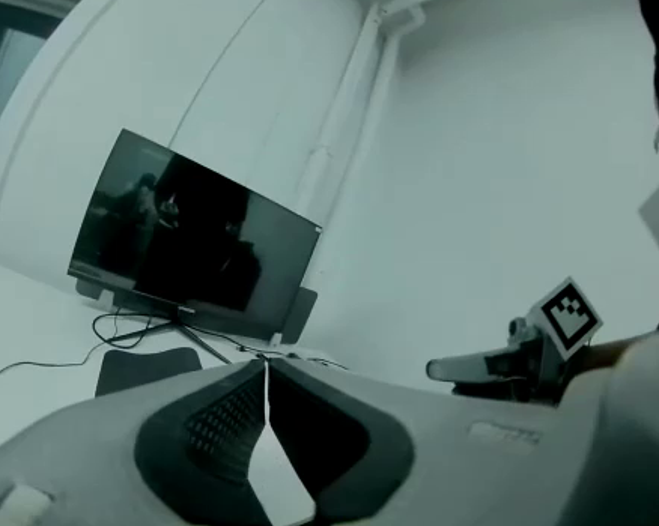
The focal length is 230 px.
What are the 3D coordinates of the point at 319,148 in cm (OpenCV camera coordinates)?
(-2.5, -47.0, 87.2)

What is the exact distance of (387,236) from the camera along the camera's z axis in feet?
3.655

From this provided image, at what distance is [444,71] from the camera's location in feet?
3.654

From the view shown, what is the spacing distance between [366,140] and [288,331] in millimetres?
955

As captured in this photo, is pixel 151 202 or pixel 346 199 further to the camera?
pixel 346 199

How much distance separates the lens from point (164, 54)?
1.480 feet

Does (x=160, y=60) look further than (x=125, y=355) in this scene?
Yes

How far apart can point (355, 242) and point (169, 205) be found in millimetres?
909

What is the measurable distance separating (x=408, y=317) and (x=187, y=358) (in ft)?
2.681

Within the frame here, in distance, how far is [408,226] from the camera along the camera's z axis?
3.475 ft

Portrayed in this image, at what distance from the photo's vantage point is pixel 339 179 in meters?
1.042

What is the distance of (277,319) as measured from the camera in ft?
2.284

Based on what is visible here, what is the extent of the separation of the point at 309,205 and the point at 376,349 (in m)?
0.670

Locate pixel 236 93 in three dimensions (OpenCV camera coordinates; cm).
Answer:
(-31.0, -63.0, 66.2)

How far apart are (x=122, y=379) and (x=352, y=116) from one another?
131.9 cm

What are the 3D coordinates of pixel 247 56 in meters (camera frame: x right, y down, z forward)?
(-0.271, -0.809, 0.645)

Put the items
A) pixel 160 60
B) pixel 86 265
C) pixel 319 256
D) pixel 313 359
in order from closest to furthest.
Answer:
pixel 86 265 → pixel 160 60 → pixel 313 359 → pixel 319 256

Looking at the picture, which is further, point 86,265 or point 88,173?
point 88,173

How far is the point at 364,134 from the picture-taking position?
1.052 metres

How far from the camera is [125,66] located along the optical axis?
1.248 feet

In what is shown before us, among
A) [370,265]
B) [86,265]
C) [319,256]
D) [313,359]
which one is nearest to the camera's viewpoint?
[86,265]

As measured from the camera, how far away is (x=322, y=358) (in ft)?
3.126

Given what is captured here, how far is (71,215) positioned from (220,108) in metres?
0.622
